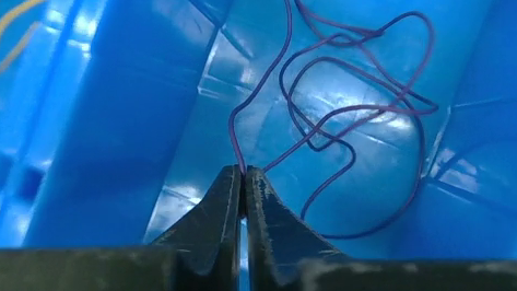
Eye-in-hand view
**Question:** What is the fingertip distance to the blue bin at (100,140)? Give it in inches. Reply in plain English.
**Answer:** The distance from the fingertips to the blue bin at (100,140) is 2.1 inches.

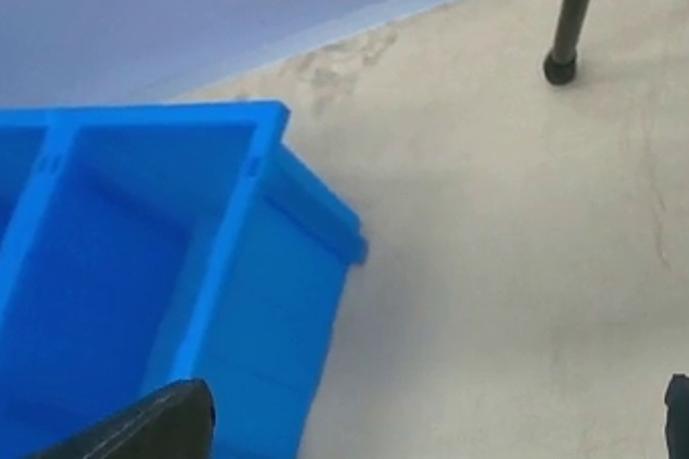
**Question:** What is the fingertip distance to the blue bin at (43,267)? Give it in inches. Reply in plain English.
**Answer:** The distance from the fingertips to the blue bin at (43,267) is 14.3 inches.

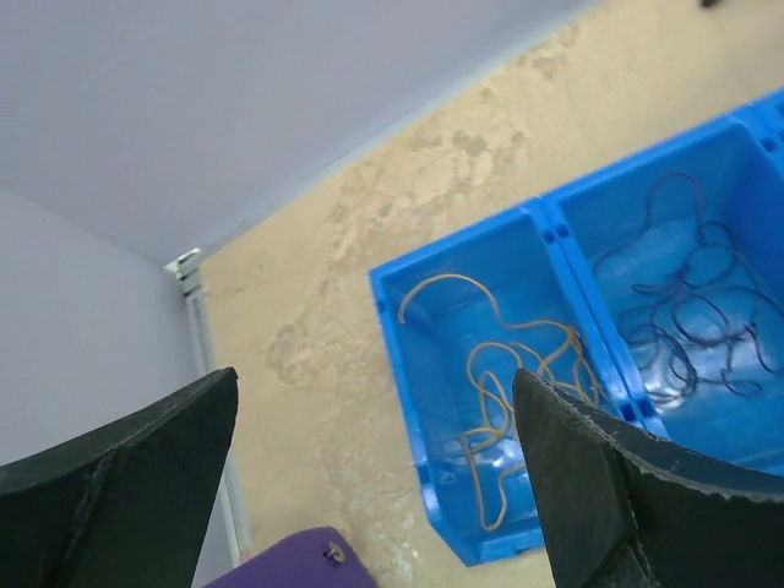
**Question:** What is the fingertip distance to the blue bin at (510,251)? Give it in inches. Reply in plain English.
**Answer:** The distance from the fingertips to the blue bin at (510,251) is 11.3 inches.

